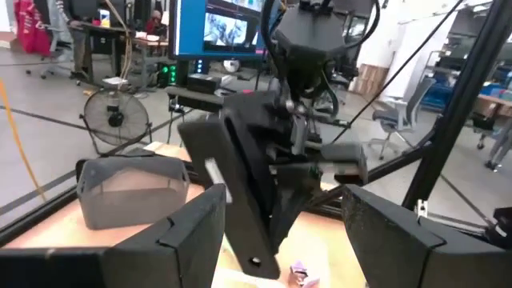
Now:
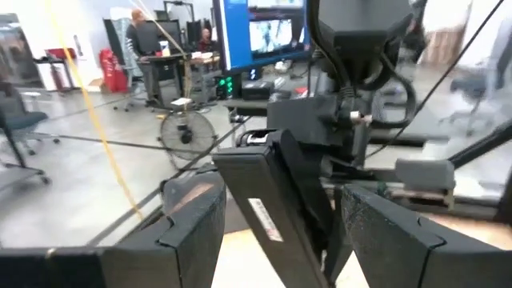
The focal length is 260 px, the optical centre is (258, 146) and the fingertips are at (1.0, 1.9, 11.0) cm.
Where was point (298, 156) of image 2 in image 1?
[245, 136]
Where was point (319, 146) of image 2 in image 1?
[263, 128]
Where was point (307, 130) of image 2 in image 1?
[254, 114]
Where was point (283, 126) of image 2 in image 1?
[233, 108]
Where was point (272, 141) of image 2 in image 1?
[225, 116]
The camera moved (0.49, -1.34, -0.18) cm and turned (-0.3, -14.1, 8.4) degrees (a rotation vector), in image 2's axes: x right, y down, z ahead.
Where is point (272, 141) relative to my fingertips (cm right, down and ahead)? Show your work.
Match in image 1: (225, 116)
Lens distortion: small
Corrected for the turn = (225, 116) rotated by (0.3, 14.1, -8.4) degrees = (285, 115)
Parallax in y = 115 - 141 = -26 px
Pixels from centre = 115 - 146 = -31 px
Depth = (focal length * move down - pixels from centre * move ahead) / parallax = (260 * (-1.34) - (-31) * (-0.18)) / (-26) = (-348.4 - 5.58) / (-26) = -353.98 / (-26) = 13.6 cm
Right of the camera = (x - centre x) * depth / focal length = (272 - 258) * 13.6 / 260 = 0.7 cm
Down from the camera = (y - centre y) * depth / focal length = (141 - 146) * 13.6 / 260 = -0.3 cm
Offset = (right, down, depth) - fingertips = (0.7, -0.3, 13.6) - (1.0, 1.9, 11.0) = (-0.3, -2.2, 2.6) cm
Would the fingertips close on that exact spot? no
